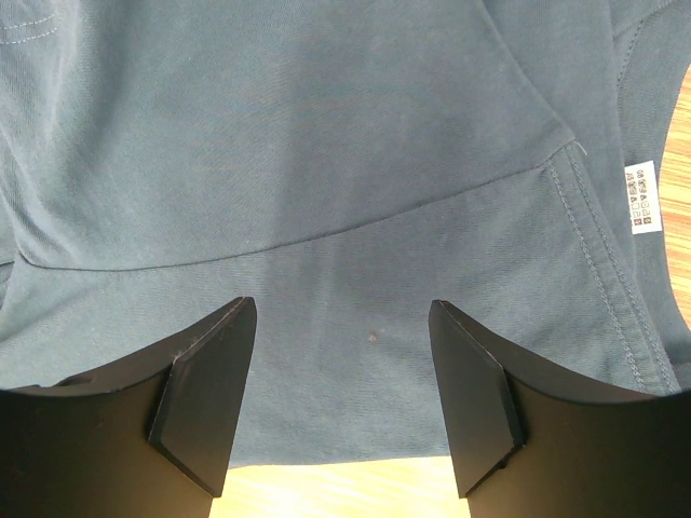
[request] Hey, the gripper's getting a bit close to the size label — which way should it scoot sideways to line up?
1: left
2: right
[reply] 2
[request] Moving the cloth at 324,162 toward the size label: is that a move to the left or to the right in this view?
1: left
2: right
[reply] 2
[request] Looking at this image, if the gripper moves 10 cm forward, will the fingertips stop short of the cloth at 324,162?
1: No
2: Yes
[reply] 1
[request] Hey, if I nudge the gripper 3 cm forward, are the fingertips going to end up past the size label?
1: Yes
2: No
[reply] 2
